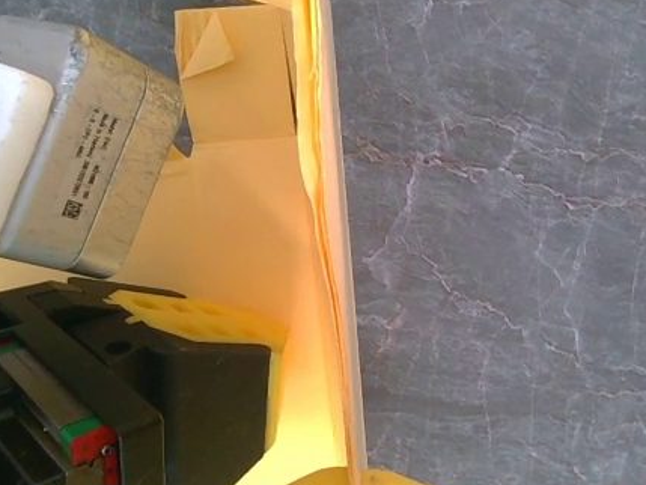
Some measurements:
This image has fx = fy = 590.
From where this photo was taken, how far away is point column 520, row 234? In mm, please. 217mm.
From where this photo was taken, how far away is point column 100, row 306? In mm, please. 155mm.
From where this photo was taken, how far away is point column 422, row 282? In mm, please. 215mm.
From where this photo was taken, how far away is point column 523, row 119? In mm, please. 219mm.
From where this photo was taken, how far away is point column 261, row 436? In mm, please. 171mm.
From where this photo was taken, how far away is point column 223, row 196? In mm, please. 210mm.
